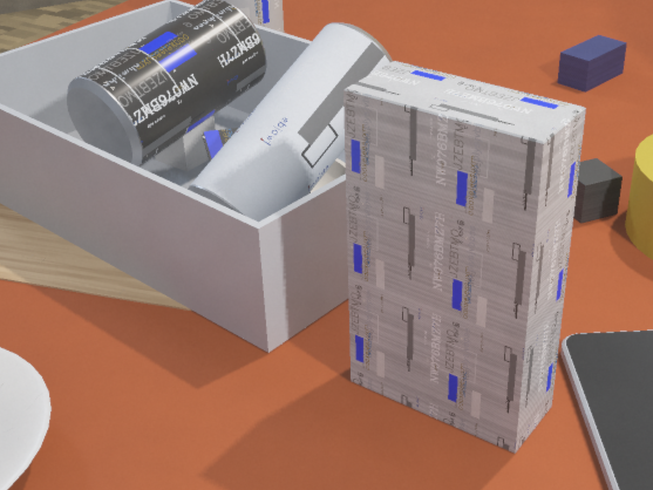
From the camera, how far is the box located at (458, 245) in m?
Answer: 0.409 m.
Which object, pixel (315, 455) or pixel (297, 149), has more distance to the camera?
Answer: Pixel (297, 149).
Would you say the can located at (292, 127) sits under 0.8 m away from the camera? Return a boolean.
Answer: True
